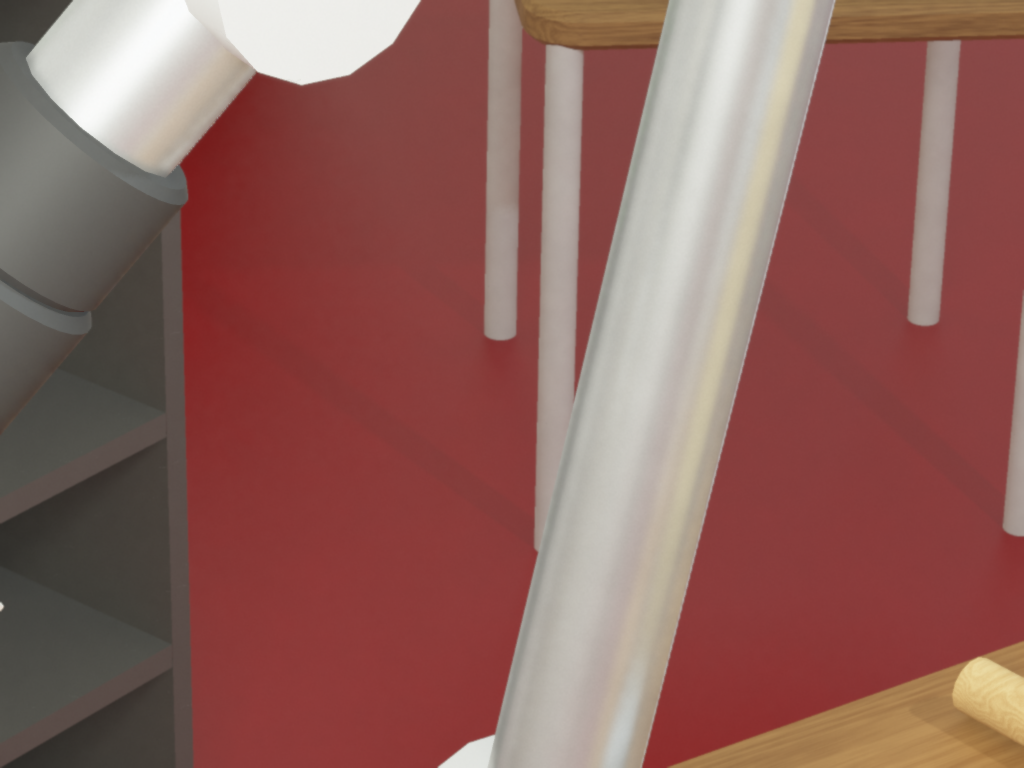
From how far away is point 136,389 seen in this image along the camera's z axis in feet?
8.10

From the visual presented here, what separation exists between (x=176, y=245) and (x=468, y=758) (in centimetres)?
112.0

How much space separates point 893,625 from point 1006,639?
8.7 cm

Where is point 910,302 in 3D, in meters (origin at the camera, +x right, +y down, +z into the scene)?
(0.354, -0.072, 3.410)

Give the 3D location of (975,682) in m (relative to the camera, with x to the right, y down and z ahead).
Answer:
(0.193, 0.124, 1.594)

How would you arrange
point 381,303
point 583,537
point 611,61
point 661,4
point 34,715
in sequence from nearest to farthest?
1. point 583,537
2. point 34,715
3. point 661,4
4. point 381,303
5. point 611,61

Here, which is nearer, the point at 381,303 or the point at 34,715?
the point at 34,715

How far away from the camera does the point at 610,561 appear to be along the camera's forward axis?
1.26m

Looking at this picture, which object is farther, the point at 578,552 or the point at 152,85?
the point at 578,552

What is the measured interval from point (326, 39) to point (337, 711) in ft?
5.99

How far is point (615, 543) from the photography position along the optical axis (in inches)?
49.66

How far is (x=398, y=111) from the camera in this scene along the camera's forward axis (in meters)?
3.81

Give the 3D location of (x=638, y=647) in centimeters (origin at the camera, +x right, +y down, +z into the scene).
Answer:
(4.2, 8.8, 127.7)

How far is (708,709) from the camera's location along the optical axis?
111.61 inches

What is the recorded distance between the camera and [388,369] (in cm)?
331.5

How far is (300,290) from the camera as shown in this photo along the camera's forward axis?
3450mm

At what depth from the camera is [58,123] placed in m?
1.03

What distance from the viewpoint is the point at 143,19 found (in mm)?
1032

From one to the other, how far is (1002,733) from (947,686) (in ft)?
0.16

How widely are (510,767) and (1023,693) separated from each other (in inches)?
13.85

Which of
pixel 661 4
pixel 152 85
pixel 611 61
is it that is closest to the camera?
pixel 152 85

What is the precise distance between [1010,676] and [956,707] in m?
0.03
